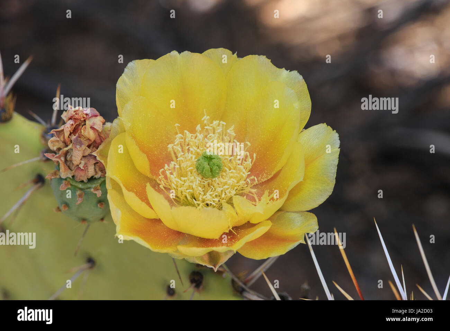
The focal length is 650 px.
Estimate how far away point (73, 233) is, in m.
0.253
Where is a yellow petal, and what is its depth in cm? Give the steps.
Pixel: (262, 113)
Endpoints: (250, 55), (275, 172)
Apparent size = √((275 - 250)² + (172 - 55)²) = 120 px
Actual size ≈ 4.2 cm
Depth = focal length · actual size / apparent size = 650 · 4.2 / 120 = 22.8 cm
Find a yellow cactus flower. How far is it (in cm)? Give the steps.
Pixel: (216, 157)
Endpoints: (112, 131), (333, 185)
Apparent size = √((333 - 112)² + (185 - 131)²) = 228 px
Actual size ≈ 7.9 cm
Depth = focal length · actual size / apparent size = 650 · 7.9 / 228 = 22.5 cm
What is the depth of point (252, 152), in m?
0.245
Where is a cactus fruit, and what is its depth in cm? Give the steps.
Pixel: (79, 165)
Endpoints: (78, 107), (81, 222)
Apparent size = √((81 - 78)² + (222 - 107)²) = 115 px
Actual size ≈ 3.8 cm
Depth = focal length · actual size / apparent size = 650 · 3.8 / 115 = 21.5 cm
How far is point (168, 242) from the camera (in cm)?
21.4
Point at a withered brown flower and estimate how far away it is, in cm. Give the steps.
Pixel: (79, 143)
Endpoints: (73, 178), (85, 108)
Apparent size = √((85 - 73)² + (178 - 108)²) = 71 px
Actual size ≈ 2.3 cm
Depth = focal length · actual size / apparent size = 650 · 2.3 / 71 = 21.1 cm
